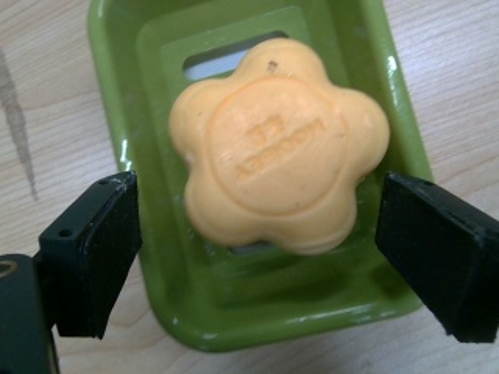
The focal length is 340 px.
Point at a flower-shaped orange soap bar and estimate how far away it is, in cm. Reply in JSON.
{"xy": [281, 136], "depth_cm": 8.9}
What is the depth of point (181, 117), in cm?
8.5
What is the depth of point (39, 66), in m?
0.152
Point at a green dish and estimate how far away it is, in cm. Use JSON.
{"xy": [234, 301], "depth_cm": 11.7}
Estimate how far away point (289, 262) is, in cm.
12.6
